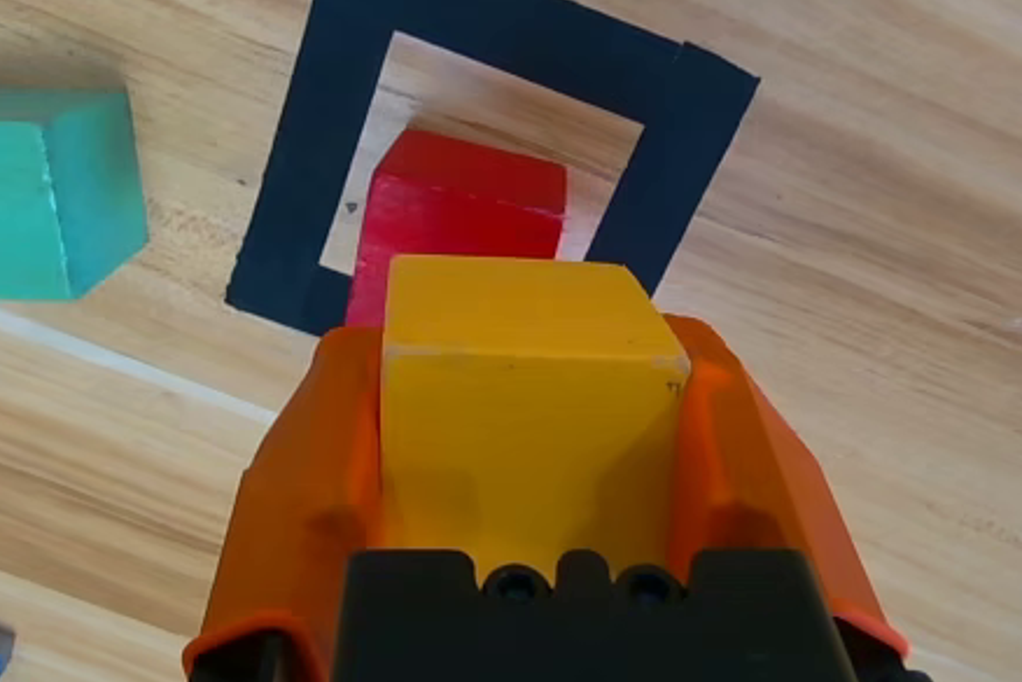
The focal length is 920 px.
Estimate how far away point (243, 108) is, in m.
0.22
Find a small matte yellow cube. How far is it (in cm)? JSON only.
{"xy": [533, 374], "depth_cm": 12.0}
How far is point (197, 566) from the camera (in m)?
0.28
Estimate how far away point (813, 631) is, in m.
0.07
